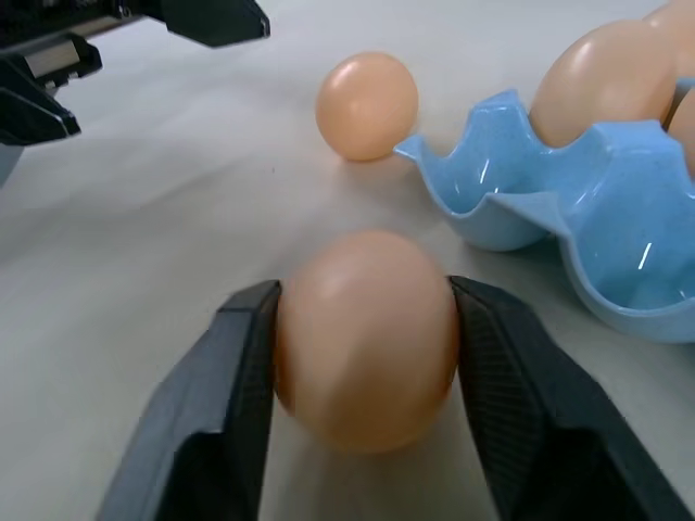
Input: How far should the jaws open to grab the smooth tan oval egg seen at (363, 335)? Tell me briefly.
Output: Maybe 3.7 cm.
